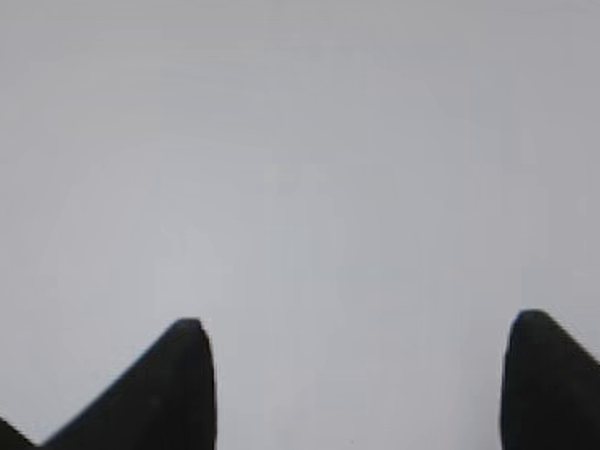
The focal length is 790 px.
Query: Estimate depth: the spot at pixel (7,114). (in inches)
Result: That's 15 inches.
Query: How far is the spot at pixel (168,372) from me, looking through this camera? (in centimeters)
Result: Its depth is about 10 centimeters.
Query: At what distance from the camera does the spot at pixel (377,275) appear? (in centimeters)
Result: Looks like 33 centimeters.
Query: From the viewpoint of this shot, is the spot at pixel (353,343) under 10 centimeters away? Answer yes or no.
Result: No.
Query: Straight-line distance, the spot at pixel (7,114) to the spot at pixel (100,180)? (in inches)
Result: Just about 2 inches.
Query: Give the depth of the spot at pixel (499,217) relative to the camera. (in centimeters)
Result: Approximately 34 centimeters.
